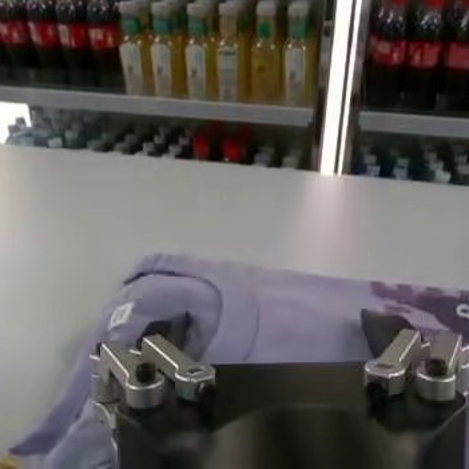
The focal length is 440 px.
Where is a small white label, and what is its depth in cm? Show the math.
Position in the image: (131, 58)
Endpoints: (129, 42), (134, 94)
Apparent size = √((134 - 129)² + (94 - 42)²) = 52 px
Actual size ≈ 10.9 cm
Distance from the camera = focal length · actual size / apparent size = 440 · 10.9 / 52 = 92.2 cm
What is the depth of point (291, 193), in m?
0.418
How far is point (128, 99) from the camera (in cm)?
98.7
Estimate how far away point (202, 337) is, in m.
0.246
